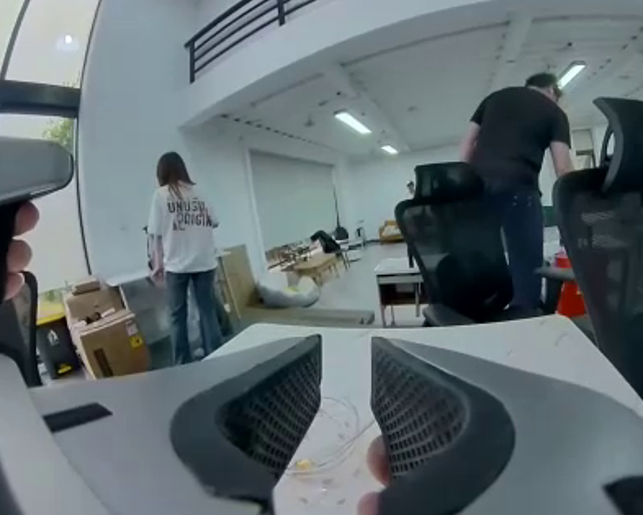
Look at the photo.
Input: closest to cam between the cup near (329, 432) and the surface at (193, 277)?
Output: the cup near (329, 432)
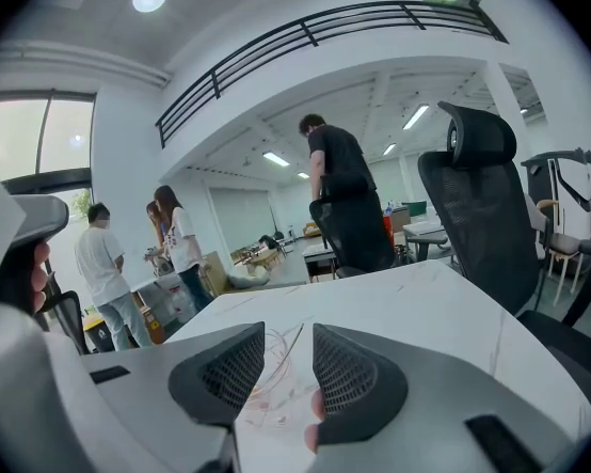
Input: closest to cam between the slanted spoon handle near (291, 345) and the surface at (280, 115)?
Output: the slanted spoon handle near (291, 345)
